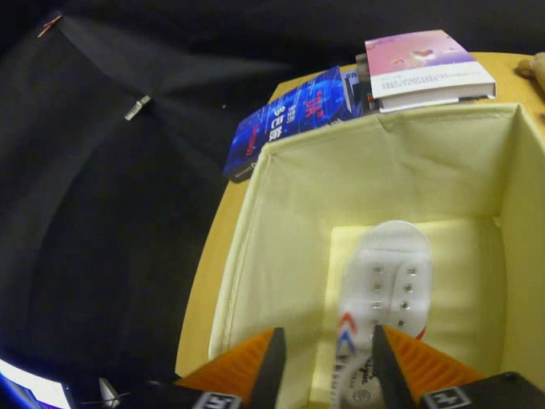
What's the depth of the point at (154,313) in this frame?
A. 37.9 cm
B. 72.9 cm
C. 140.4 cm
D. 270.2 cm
B. 72.9 cm
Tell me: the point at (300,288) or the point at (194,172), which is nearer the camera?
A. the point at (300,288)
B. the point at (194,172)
A. the point at (300,288)
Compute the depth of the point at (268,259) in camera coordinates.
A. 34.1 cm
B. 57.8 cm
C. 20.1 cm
C. 20.1 cm
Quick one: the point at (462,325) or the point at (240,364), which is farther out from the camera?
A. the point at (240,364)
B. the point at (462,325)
B. the point at (462,325)
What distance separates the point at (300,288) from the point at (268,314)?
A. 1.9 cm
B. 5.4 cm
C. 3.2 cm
B. 5.4 cm
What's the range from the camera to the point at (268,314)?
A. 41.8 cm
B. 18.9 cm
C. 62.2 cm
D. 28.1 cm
B. 18.9 cm
